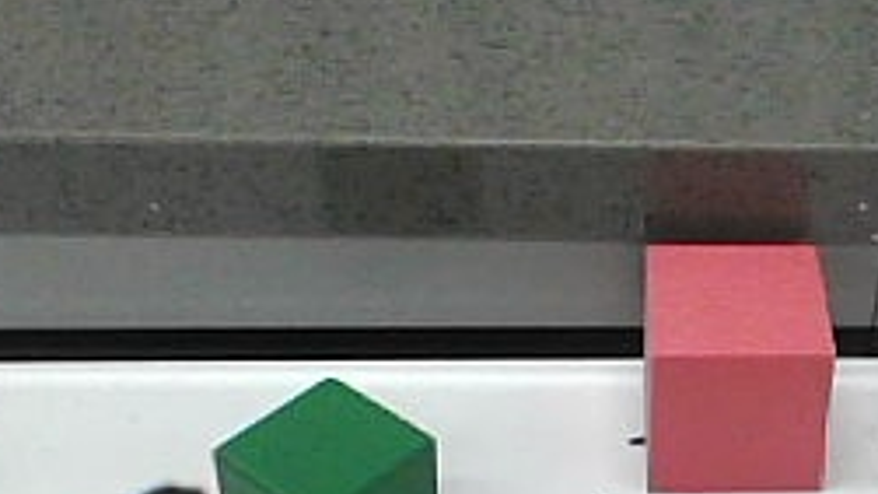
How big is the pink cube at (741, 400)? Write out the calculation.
Physical size ≈ 8.1 cm
Endpoints: (741, 246), (741, 488)
Size in the image = 488 - 246 = 242 px
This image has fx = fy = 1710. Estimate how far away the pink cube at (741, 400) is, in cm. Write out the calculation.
Distance = focal length × physical size / size in the image = 1710 × 8.1 / 242 = 57.2 cm
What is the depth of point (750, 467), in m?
0.568
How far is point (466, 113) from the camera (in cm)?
58.9
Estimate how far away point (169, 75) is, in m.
0.603
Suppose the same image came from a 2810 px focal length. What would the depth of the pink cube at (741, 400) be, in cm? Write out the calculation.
Distance = focal length × physical size / size in the image = 2810 × 8.1 / 242 = 94.1 cm
